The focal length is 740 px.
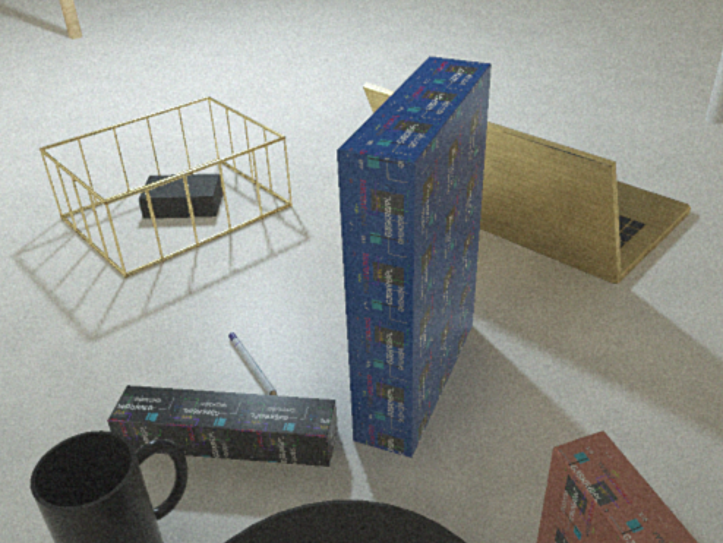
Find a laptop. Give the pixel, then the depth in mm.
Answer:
[565,202], 777 mm

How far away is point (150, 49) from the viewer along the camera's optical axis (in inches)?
61.26

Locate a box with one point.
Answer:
[176, 199]

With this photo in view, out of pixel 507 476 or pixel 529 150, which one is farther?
pixel 529 150

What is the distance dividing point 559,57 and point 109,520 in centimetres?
126.4

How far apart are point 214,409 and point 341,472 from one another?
12.4 cm

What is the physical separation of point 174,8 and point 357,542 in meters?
1.56

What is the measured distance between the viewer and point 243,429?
24.71 inches

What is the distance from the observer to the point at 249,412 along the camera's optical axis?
644mm

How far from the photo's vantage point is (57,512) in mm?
480

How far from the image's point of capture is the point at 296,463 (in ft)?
2.11

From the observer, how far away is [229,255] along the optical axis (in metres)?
0.92

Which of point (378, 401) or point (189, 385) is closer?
point (378, 401)

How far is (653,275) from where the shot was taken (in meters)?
0.85

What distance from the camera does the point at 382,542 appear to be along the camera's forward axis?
1.817 ft

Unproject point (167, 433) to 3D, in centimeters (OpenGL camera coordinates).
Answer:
(-16.7, -14.0, -64.3)

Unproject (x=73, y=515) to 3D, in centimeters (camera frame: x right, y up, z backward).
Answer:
(-18.4, -15.7, -48.1)

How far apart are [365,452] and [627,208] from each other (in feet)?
1.71

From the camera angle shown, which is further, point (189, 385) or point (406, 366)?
point (189, 385)
